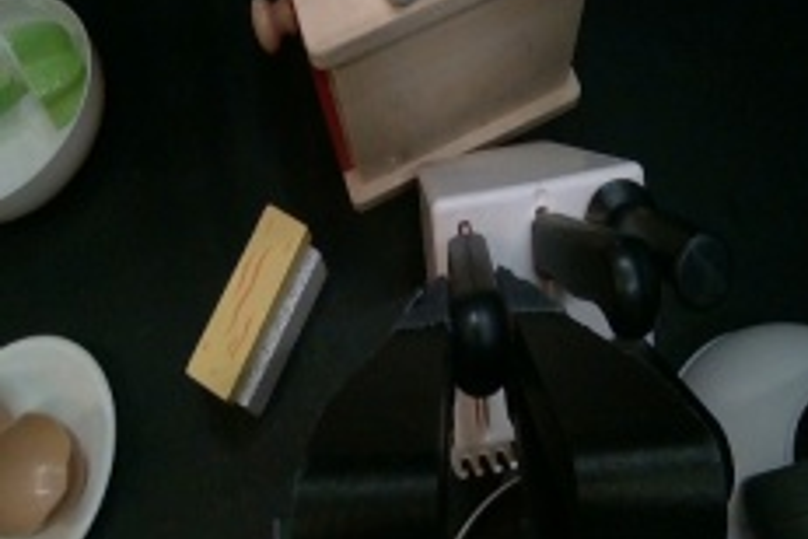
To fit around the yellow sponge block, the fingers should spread 2.6 cm.
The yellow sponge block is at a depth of 27.7 cm.
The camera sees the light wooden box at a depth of 27.7 cm.
